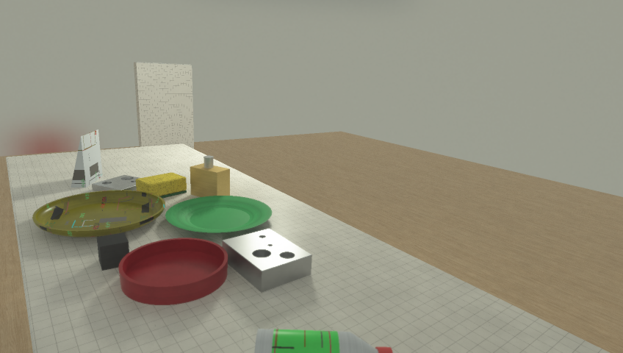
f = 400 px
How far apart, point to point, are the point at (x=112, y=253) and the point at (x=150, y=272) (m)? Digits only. 0.064
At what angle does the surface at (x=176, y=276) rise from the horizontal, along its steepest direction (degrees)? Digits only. 0
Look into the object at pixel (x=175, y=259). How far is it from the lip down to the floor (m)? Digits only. 0.020
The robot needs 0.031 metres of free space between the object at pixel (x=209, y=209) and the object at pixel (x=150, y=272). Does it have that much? yes
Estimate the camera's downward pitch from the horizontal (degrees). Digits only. 15
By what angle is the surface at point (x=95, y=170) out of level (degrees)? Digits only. 90
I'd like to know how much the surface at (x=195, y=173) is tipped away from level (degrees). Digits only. 90
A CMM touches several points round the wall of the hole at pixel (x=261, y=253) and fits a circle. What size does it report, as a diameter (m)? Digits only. 0.028
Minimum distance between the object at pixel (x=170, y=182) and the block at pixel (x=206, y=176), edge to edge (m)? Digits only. 0.016
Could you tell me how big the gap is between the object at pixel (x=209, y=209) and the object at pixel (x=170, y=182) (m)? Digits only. 0.083
